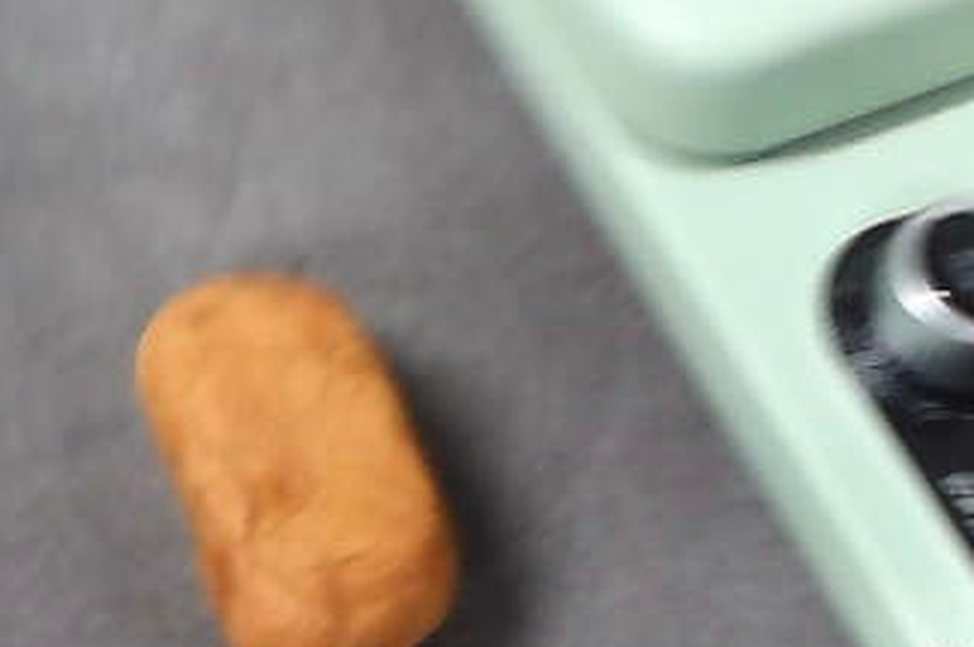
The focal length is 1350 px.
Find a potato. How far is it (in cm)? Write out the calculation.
Location: (274, 411)
Opposite edges: (191, 518), (411, 430)
Size in the image = sqrt((411 - 191)^2 + (518 - 430)^2) = 237 px
Real size ≈ 4.5 cm
Depth = focal length * real size / size in the image = 1350 * 4.5 / 237 = 25.6 cm
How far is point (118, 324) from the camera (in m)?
0.318
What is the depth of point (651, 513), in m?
0.306
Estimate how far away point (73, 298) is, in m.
0.321
